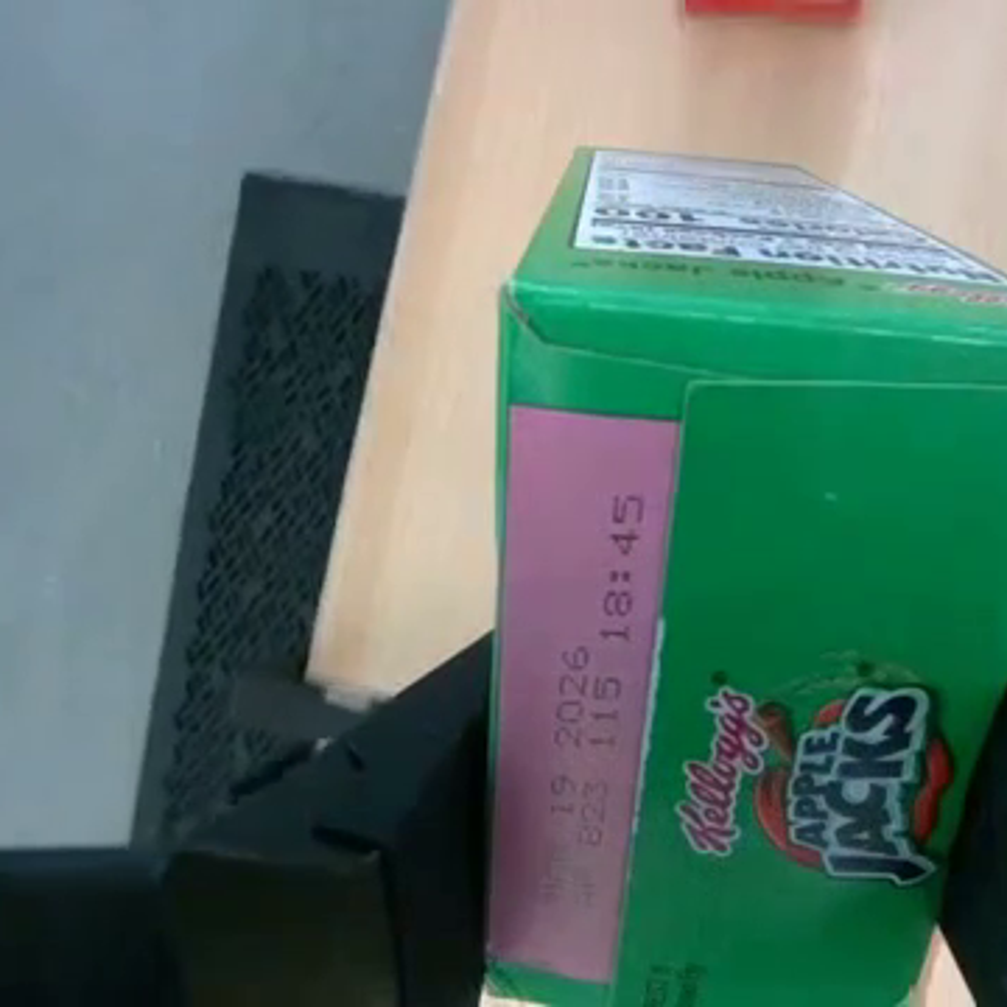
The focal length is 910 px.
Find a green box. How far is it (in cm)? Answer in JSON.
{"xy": [809, 409], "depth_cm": 6.5}
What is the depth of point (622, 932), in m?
0.084
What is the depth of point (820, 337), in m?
0.063
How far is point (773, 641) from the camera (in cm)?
7.2
